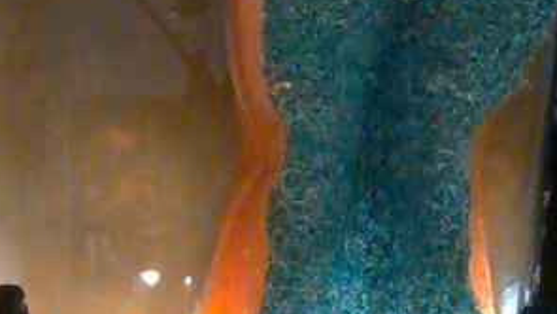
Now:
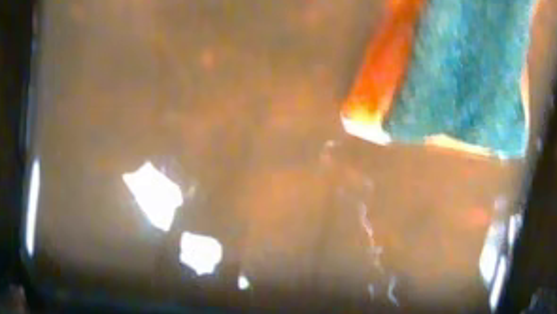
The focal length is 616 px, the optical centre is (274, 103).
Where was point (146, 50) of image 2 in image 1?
out of view
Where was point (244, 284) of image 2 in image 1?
out of view
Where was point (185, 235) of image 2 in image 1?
out of view
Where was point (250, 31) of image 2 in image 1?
[26, 225]
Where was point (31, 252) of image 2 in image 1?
out of view
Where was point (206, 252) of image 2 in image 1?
out of view
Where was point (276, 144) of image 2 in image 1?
out of view
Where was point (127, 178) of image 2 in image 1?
out of view
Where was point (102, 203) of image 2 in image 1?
out of view
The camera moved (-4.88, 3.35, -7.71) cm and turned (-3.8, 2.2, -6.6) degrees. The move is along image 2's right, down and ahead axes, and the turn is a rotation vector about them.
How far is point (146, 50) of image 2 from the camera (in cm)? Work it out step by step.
Same point in image 1: out of view, so can't triangulate
Estimated depth ≈ 19.9 cm
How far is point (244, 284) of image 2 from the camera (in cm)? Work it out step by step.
Same point in image 1: out of view, so can't triangulate
Estimated depth ≈ 22.3 cm
